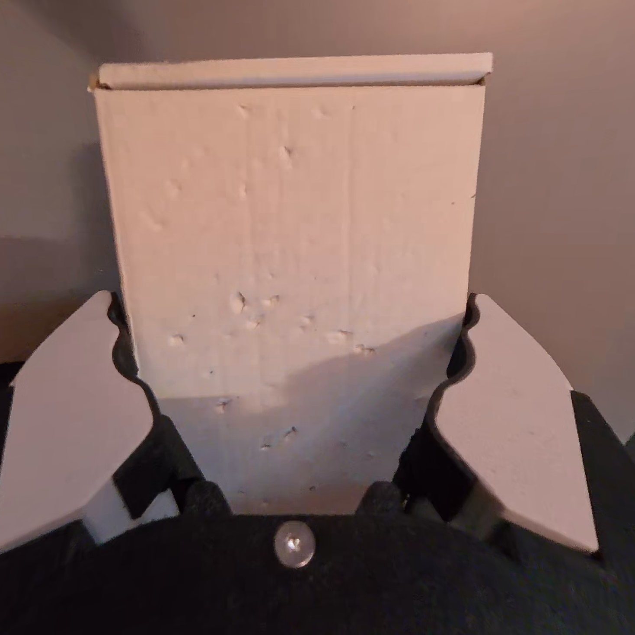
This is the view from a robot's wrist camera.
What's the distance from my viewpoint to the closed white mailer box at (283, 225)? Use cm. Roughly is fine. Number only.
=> 10
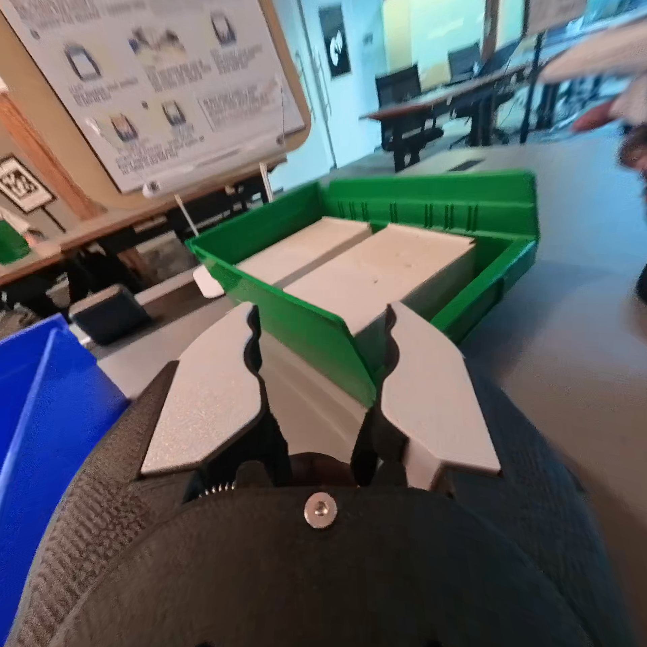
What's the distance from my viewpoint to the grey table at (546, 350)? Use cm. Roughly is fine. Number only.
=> 20
